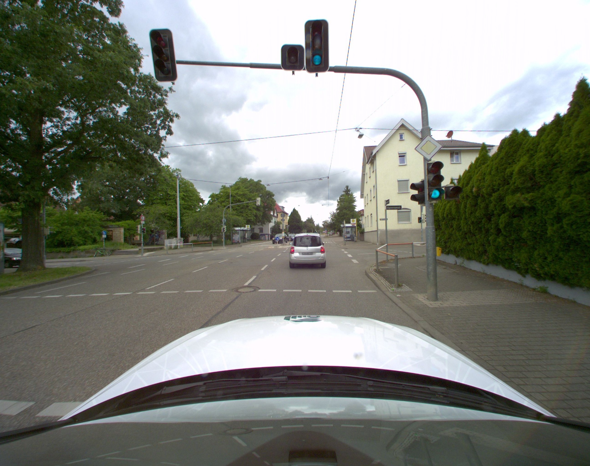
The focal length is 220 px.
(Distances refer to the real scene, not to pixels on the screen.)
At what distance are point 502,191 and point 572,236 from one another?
2010 mm

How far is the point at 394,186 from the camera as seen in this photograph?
23.2 metres

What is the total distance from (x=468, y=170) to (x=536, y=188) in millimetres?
3166

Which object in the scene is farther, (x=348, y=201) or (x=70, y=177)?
(x=348, y=201)

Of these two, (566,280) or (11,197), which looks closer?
(566,280)

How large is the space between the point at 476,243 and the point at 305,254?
5852mm

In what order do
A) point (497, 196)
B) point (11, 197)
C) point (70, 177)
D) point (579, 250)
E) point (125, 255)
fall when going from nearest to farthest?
1. point (579, 250)
2. point (497, 196)
3. point (11, 197)
4. point (70, 177)
5. point (125, 255)

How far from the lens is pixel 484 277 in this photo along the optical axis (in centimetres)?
644

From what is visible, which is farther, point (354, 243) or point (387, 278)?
point (354, 243)

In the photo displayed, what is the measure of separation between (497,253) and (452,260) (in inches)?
130

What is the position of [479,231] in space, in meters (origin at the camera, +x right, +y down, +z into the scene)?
(5.53, 0.00, 6.77)

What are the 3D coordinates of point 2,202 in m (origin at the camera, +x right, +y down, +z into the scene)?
(-12.56, -1.24, 9.34)

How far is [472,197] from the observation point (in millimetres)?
6657

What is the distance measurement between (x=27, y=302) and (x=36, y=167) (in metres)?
7.26

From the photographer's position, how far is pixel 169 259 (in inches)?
706

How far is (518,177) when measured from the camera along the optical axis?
181 inches

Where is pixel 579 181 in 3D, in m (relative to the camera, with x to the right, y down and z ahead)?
(4.53, -0.80, 3.57)

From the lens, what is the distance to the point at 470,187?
6.62 metres

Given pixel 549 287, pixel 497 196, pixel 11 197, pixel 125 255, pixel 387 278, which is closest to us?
pixel 549 287

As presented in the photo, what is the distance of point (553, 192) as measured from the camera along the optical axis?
396cm

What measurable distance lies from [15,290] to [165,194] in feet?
121

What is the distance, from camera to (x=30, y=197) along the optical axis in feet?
29.1

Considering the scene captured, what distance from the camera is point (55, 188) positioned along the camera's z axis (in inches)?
413
